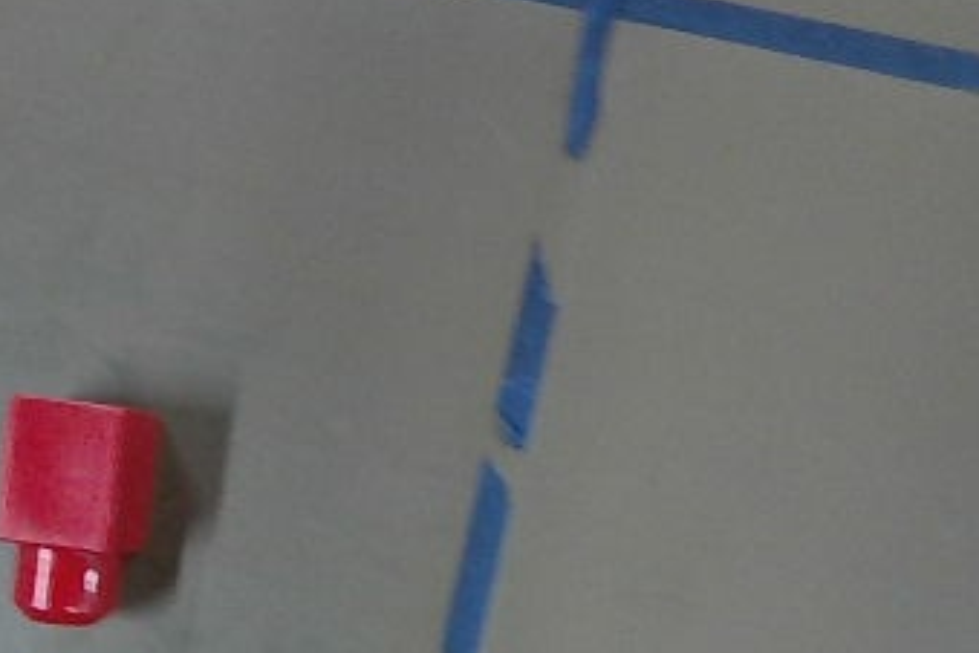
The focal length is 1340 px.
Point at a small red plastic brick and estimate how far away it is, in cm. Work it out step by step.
Location: (79, 460)
Edge pixels: (58, 621), (87, 404)
Span in the image = sqrt((87 - 58)^2 + (621 - 404)^2) = 219 px
Physical span ≈ 5.6 cm
Depth = focal length * physical span / span in the image = 1340 * 5.6 / 219 = 34.3 cm
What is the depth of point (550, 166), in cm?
35.3
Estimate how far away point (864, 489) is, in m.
0.343
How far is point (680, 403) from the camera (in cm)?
34.9
